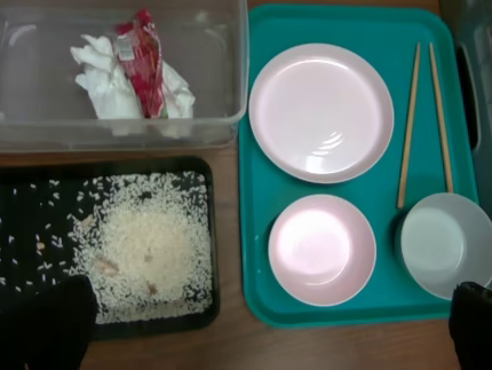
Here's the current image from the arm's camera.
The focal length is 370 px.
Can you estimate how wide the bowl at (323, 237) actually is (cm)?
I'd say 12.0 centimetres.

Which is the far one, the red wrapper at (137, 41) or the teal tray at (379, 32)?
The teal tray is the farther one.

